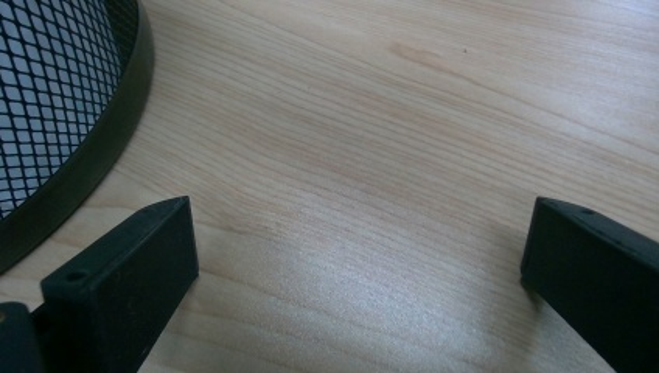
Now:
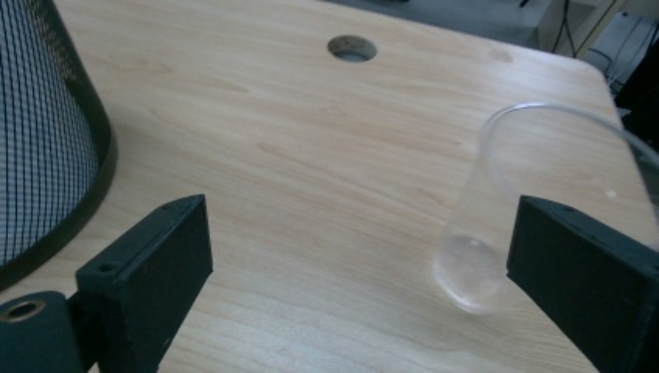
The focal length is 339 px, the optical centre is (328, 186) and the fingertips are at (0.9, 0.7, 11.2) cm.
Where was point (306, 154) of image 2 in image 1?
[478, 66]
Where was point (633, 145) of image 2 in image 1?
out of view
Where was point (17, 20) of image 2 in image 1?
out of view
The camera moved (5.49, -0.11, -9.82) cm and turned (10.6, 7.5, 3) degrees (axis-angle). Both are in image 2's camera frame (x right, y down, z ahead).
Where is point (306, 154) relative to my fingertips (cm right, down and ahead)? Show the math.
In image 1: (478, 66)
Lens distortion: small
With the camera's turn undone = (478, 66) rotated by (-10.6, -7.5, -3) degrees = (418, 131)
Disparity in x = 418 - 306 = 112 px
Pixels from centre = 418 - 328 = 90 px
Depth = (focal length * move right - pixels from centre * move ahead) / disparity = (339 * 5.49 - 90 * (-9.82)) / 112 = (1861.11 - (-883.8)) / 112 = 2744.91 / 112 = 24.5 cm
Right of the camera = (x - centre x) * depth / focal length = (306 - 328) * 24.5 / 339 = -1.6 cm
Down from the camera = (y - centre y) * depth / focal length = (154 - 186) * 24.5 / 339 = -2.3 cm
From the fingertips = (right, down, depth) - fingertips = (-1.6, -2.3, 24.5) - (0.9, 0.7, 11.2) = (-2.5, -3.0, 13.3) cm
Between the fingers? no
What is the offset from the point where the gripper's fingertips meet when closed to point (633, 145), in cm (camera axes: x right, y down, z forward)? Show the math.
In image 1: out of view, so can't triangulate
Estimated depth ~ 13.8 cm
Right of the camera = (x - centre x) * depth / focal length = (633 - 328) * 13.8 / 339 = 12.4 cm
Down from the camera = (y - centre y) * depth / focal length = (145 - 186) * 13.8 / 339 = -1.7 cm
From the fingertips = (right, down, depth) - fingertips = (12.4, -1.7, 13.8) - (0.9, 0.7, 11.2) = (11.5, -2.4, 2.6) cm
Between the fingers? no
